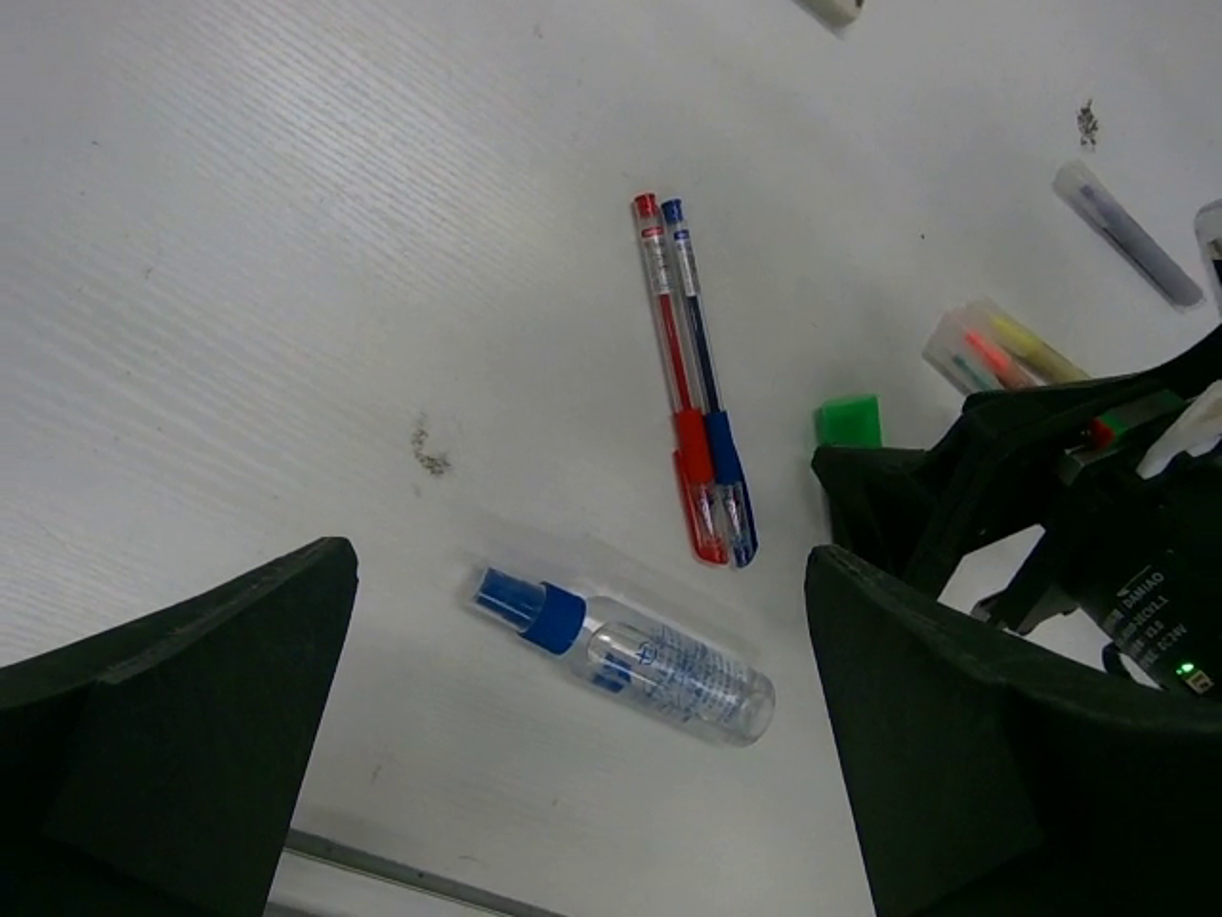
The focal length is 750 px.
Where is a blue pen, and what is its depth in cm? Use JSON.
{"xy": [728, 469], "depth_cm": 30.1}
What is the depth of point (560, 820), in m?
0.298
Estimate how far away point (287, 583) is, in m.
0.120
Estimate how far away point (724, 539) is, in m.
0.306
